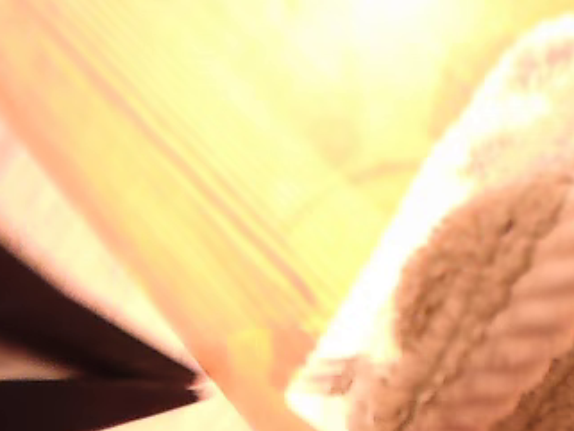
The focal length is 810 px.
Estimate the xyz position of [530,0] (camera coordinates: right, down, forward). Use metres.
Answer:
(0.069, -0.061, 0.232)

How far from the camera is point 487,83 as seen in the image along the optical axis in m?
0.24

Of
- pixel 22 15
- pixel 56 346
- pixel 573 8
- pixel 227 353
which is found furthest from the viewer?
pixel 22 15

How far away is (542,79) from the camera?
0.23 meters

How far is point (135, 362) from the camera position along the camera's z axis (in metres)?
0.17

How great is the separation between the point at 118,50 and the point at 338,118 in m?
0.10

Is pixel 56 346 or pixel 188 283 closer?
pixel 56 346

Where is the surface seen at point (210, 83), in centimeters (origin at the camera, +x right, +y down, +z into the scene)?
(-2.6, -4.6, 29.8)

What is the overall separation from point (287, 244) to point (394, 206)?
42 millimetres

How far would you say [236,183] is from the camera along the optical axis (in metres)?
0.29

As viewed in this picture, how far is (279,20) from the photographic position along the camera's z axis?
28.2cm

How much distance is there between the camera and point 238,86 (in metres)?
0.29

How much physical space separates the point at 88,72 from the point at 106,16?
22mm

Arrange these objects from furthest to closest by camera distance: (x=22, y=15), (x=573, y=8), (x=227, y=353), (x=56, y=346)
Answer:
(x=22, y=15) > (x=227, y=353) > (x=573, y=8) > (x=56, y=346)

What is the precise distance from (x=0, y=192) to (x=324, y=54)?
16.3 cm

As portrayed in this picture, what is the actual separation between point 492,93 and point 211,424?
0.15 m

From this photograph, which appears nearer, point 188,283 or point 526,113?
point 526,113

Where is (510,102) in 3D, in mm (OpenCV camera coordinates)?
(64, -32, 231)

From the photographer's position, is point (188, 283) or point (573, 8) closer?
point (573, 8)

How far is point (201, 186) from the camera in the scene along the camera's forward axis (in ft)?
0.97

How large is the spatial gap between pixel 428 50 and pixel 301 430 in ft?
0.42

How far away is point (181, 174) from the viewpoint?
0.992 ft

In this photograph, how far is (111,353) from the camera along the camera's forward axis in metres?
0.17
